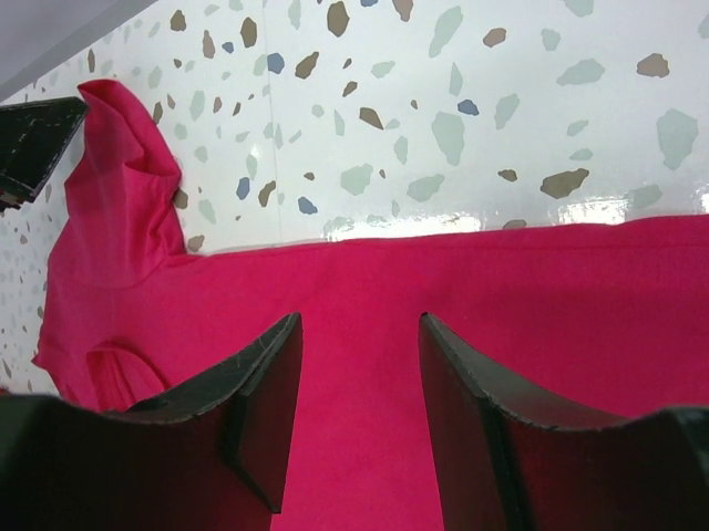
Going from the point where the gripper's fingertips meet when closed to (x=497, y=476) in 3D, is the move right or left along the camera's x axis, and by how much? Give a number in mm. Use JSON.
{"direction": "right", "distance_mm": 22}

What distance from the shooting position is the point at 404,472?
0.776 ft

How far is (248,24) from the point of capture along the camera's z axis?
10.89 inches

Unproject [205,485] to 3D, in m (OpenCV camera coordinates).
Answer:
(-0.022, 0.030, 0.060)

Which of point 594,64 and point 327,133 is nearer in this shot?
point 594,64

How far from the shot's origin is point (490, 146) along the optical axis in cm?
20.1

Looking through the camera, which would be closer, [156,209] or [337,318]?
[337,318]

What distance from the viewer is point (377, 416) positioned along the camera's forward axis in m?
0.24

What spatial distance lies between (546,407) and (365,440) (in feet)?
0.63

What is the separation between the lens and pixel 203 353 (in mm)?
326

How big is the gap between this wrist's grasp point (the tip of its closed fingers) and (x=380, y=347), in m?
0.09

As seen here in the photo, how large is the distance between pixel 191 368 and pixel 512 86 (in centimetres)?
29.3

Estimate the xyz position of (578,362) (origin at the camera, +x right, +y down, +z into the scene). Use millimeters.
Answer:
(92, 38, 185)

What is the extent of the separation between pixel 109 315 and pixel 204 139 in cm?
20.2

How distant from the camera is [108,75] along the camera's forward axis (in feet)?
1.21

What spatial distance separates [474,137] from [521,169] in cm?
2.7

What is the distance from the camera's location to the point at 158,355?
1.183ft

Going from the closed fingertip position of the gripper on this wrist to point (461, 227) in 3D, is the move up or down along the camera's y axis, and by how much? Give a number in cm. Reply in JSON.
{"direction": "up", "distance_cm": 4.0}

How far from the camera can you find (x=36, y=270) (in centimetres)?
48.6

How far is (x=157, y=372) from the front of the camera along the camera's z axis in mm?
365

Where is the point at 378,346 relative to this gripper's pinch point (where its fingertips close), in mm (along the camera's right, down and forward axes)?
(10, 23, 90)

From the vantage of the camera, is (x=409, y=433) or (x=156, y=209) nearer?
(x=409, y=433)

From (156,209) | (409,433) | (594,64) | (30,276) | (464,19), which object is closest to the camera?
(594,64)

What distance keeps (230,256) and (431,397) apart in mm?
204

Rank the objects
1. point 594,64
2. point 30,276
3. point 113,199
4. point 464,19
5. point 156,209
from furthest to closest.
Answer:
point 30,276 → point 113,199 → point 156,209 → point 464,19 → point 594,64

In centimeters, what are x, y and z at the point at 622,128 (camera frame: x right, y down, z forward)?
(10.3, -5.7, 17.2)

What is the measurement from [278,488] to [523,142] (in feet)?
0.55
